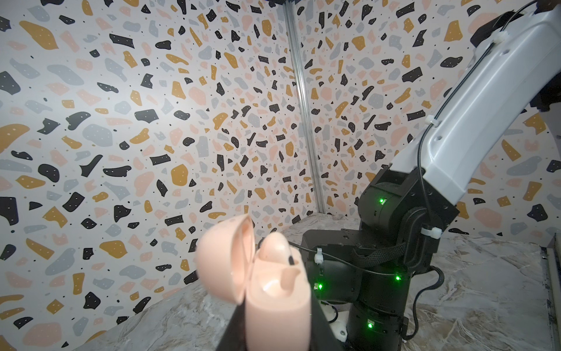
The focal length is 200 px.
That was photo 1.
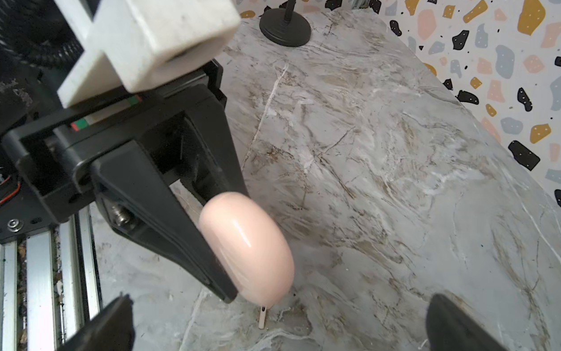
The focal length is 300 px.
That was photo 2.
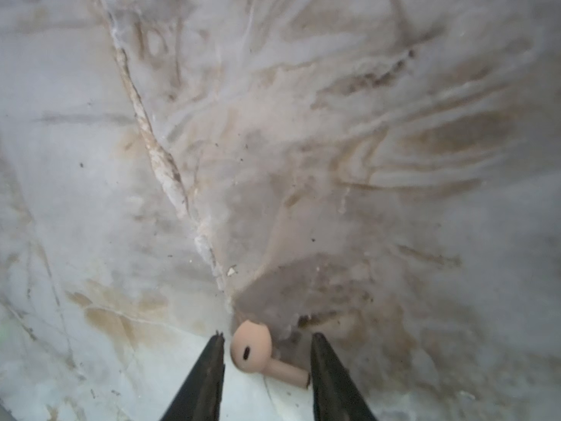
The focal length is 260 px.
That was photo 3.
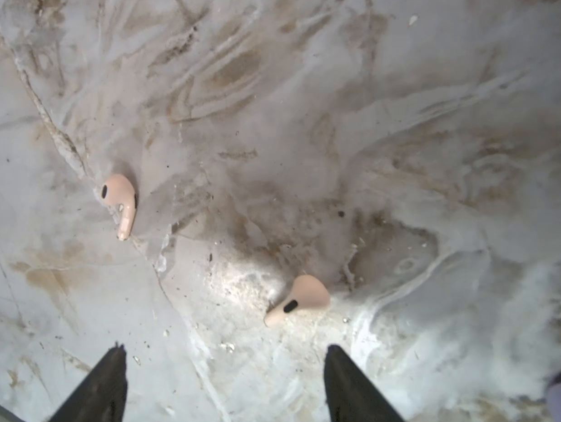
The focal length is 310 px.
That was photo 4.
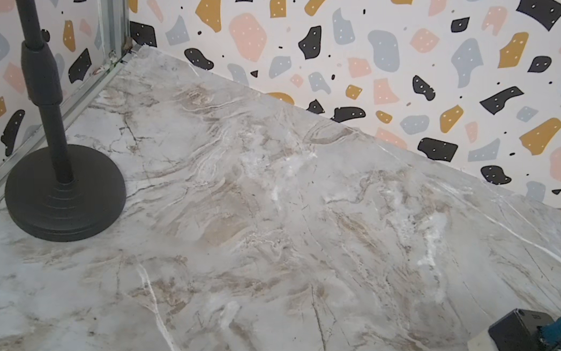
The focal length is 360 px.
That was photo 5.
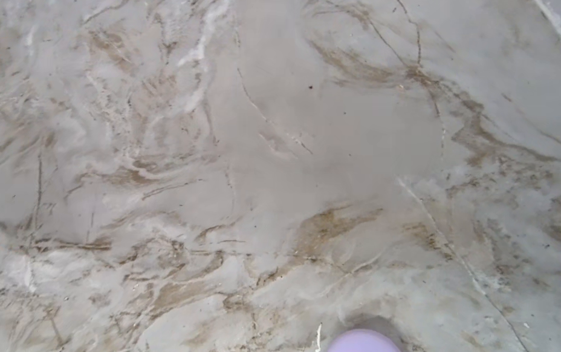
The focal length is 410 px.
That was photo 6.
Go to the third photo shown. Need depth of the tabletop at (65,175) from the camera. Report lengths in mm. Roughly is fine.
114 millimeters
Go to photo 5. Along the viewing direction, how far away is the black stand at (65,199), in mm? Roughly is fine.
332 millimeters
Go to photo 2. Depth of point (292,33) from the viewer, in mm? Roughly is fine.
613 millimeters
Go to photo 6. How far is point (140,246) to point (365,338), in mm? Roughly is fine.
181 millimeters
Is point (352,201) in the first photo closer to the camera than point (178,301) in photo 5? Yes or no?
no
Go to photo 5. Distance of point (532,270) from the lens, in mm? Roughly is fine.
503 millimeters
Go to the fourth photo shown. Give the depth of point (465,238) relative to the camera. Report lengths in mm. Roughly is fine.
138 millimeters
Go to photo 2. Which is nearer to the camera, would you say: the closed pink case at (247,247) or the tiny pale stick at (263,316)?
the closed pink case
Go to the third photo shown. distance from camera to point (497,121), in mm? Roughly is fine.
77 millimeters
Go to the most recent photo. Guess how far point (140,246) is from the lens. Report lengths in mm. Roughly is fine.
313 millimeters
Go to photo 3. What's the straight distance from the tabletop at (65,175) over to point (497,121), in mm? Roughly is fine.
168 millimeters
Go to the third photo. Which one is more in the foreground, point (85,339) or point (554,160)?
point (554,160)
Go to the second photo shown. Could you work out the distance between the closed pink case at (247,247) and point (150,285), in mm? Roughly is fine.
261 millimeters
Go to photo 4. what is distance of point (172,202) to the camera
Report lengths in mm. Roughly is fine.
149 millimeters
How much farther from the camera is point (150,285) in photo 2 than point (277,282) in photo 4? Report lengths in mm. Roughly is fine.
188 millimeters
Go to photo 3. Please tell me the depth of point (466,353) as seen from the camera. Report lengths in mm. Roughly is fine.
88 millimeters
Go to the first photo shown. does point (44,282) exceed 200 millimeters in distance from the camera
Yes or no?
yes
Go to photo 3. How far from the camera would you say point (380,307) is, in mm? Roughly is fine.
92 millimeters
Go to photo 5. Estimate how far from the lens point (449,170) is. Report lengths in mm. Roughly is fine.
601 millimeters
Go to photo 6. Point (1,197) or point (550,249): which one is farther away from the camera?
point (1,197)
